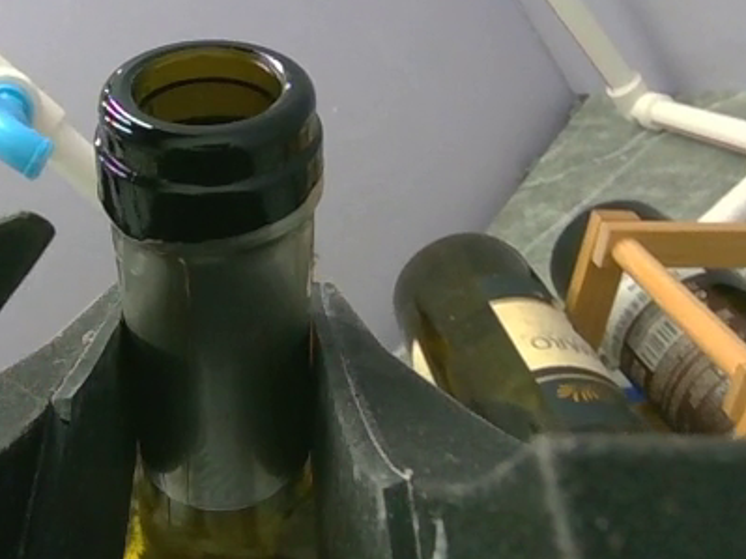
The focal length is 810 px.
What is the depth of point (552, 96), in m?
0.90
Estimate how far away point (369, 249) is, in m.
0.81
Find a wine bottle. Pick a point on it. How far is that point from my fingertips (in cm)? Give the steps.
Where the fingertips would meet: at (226, 298), depth ≈ 14.9 cm
Wine bottle: at (206, 135), depth ≈ 9.2 cm
Forward = object depth - fingertip depth = 9.2 - 14.9 = -5.7 cm
Right of the fingertips ≈ 0.0 cm
Down from the fingertips ≈ -2.5 cm
Straight-line distance = √(forward² + right² + down²) = √((-5.7)² + 0.0² + (-2.5)²) = 6.2 cm
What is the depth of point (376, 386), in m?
0.09
